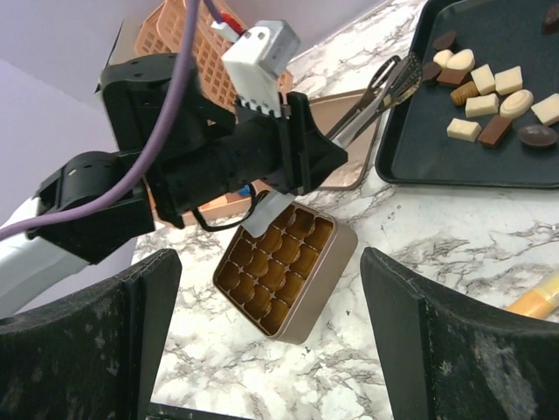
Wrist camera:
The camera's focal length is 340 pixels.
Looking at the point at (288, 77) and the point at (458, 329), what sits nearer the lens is the point at (458, 329).
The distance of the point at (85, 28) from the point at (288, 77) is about 46.5 cm.
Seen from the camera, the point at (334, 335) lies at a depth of 45.2 cm.
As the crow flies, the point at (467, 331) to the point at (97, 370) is 8.4 cm.
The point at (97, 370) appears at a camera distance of 8.3 cm.
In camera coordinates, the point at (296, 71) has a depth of 76.0 cm.
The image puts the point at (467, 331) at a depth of 6.3 cm.
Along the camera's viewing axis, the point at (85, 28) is 74.9 cm out.
